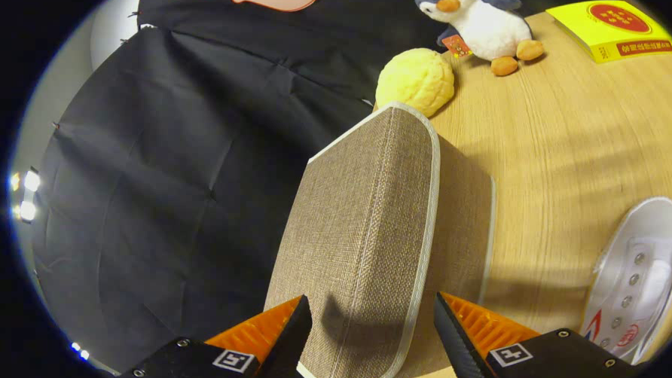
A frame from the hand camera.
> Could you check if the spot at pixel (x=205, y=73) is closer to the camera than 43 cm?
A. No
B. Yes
A
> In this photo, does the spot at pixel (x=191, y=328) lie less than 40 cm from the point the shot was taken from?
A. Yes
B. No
B
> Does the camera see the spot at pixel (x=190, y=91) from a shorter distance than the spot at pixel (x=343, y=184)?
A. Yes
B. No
B
